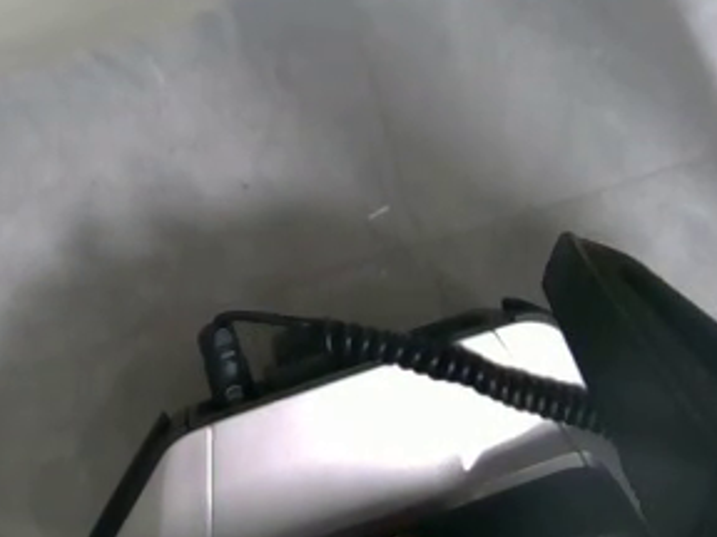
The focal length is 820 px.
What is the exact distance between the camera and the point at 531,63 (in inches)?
29.03

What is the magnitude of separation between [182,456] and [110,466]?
0.805 feet

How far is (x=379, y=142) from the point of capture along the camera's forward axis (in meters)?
0.710

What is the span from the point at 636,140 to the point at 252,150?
0.332 m

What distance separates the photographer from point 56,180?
63.9cm

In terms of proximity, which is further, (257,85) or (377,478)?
(257,85)

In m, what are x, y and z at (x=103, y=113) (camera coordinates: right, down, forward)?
(-0.208, -0.129, 0.645)

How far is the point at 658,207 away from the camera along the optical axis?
77.4cm

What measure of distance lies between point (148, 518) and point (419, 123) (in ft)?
1.340

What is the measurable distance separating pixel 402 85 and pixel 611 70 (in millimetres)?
182

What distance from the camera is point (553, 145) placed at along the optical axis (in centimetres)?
74.8

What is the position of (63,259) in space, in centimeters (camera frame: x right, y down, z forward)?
(-24.5, -0.8, 64.7)

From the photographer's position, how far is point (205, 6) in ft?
2.076

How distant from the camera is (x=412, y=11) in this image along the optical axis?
2.325ft

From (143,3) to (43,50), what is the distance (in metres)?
0.087

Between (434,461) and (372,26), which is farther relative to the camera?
(372,26)

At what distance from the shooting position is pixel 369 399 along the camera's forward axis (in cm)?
48.4

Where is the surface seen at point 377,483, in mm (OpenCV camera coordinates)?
(10, 129, 495)

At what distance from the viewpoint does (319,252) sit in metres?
0.705

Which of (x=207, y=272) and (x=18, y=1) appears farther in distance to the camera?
(x=207, y=272)

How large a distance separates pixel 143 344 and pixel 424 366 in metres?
0.292
